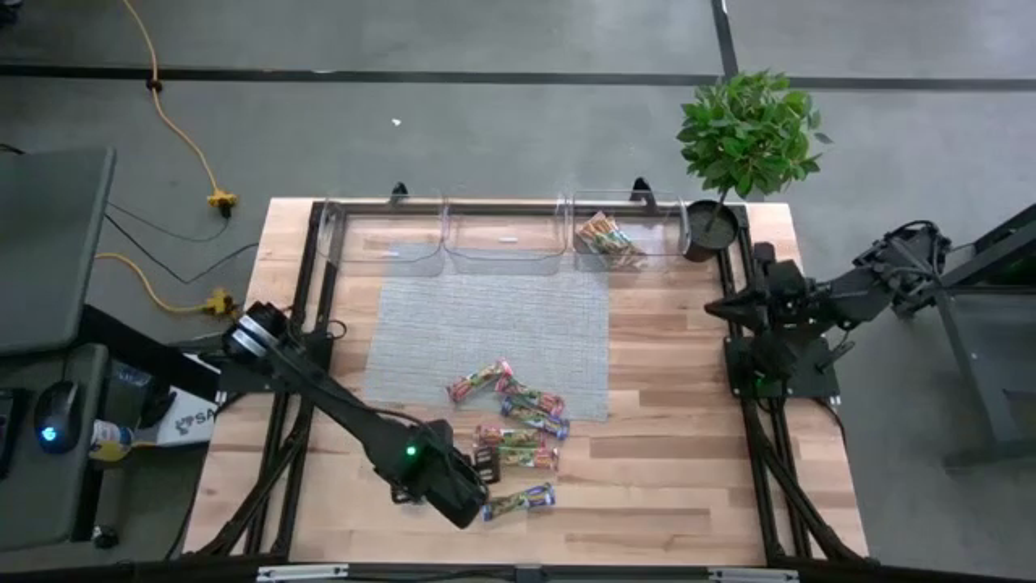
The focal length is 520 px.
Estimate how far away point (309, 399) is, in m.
0.632
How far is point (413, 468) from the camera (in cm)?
66.6
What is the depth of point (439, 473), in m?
0.694
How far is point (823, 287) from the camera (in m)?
0.683
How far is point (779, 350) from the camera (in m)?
0.658
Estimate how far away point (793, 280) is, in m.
0.650
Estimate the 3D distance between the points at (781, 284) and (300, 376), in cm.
61.0
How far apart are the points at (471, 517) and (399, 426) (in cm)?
16.9
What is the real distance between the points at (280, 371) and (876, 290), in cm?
70.7
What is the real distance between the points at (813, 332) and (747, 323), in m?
0.246
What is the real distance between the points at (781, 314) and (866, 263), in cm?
11.9
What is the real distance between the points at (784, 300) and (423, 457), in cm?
50.3
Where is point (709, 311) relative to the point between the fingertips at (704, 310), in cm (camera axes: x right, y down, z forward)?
0.4, 0.2, -0.9
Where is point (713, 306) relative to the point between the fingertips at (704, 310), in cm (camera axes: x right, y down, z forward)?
0.8, -0.5, -1.0
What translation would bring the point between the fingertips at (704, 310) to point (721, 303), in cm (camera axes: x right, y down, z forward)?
1.8, -1.0, -1.4
